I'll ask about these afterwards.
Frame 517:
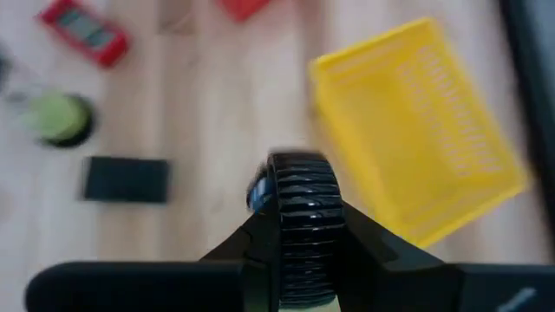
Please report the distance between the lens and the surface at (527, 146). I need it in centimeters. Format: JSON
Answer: {"answer_cm": 28.1}
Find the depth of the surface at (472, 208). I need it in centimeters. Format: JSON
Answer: {"answer_cm": 20.4}
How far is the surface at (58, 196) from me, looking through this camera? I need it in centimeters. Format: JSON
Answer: {"answer_cm": 22.1}
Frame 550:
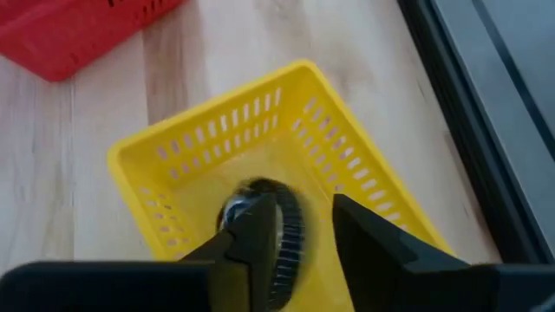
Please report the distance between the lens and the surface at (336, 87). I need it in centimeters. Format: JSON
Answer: {"answer_cm": 22.1}
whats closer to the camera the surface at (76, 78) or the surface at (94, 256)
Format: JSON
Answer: {"answer": "surface at (94, 256)"}
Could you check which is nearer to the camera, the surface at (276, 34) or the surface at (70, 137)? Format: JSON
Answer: {"answer": "surface at (70, 137)"}
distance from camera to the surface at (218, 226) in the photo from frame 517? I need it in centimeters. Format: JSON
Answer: {"answer_cm": 23.2}
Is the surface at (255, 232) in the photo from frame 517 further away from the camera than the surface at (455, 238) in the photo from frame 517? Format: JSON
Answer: {"answer": false}
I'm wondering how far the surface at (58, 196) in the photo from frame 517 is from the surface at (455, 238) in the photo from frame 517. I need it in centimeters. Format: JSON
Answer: {"answer_cm": 33.9}
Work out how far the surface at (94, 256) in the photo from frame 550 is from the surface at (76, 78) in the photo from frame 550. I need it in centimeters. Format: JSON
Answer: {"answer_cm": 11.9}
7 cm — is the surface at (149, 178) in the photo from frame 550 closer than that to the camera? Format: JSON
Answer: {"answer": false}
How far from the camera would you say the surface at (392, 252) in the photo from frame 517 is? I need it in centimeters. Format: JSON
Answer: {"answer_cm": 6.3}
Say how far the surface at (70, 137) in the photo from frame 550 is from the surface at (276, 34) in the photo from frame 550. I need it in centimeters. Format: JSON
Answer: {"answer_cm": 16.4}
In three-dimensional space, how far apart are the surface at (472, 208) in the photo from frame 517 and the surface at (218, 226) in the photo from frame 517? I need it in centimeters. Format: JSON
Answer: {"answer_cm": 19.3}
